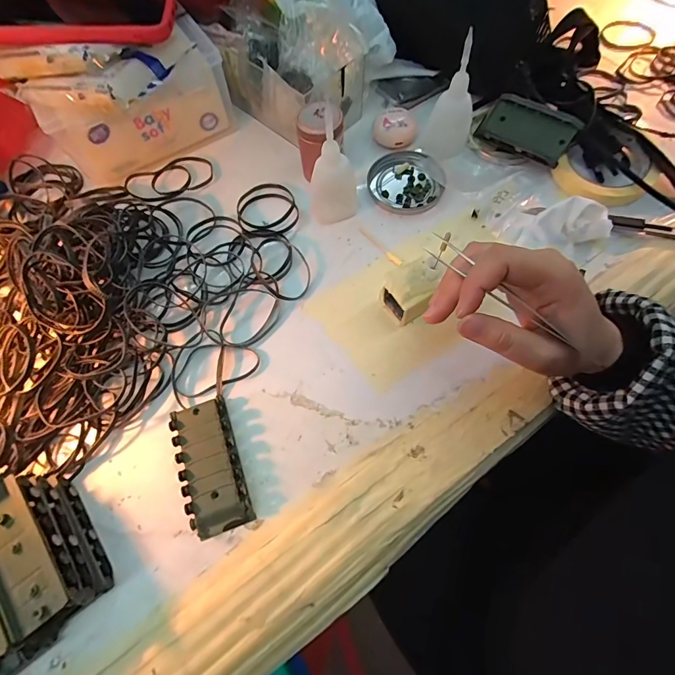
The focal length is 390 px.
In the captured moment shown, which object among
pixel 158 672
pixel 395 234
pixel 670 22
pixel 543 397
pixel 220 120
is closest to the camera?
pixel 158 672

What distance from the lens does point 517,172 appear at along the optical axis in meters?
0.390

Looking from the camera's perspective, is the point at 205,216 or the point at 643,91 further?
the point at 643,91

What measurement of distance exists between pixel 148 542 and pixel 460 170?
444 millimetres

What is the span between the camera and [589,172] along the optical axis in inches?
15.68

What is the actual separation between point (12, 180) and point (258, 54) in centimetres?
29.1

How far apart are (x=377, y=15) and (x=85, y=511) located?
548 mm

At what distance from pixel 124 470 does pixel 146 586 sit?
85 millimetres

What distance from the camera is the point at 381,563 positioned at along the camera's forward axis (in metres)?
0.276

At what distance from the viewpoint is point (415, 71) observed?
0.459 m

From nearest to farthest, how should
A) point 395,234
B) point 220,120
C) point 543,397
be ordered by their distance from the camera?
point 543,397 < point 395,234 < point 220,120

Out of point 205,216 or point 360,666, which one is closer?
point 205,216

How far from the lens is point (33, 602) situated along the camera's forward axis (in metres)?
0.236

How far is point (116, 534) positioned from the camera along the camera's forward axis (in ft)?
0.943

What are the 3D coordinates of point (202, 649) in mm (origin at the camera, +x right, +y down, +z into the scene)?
(-88, 203, 251)

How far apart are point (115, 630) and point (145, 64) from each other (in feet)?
1.440

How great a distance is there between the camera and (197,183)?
0.424 meters

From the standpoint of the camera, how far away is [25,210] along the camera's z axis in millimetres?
407

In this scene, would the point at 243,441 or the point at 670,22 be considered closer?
the point at 243,441

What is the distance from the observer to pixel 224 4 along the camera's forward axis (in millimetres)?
424

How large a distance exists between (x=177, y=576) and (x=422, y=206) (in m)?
0.381

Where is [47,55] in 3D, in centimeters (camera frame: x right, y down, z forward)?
(-24.0, -23.3, 31.8)

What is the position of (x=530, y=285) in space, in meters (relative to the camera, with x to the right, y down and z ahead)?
(0.114, -0.030, 0.227)
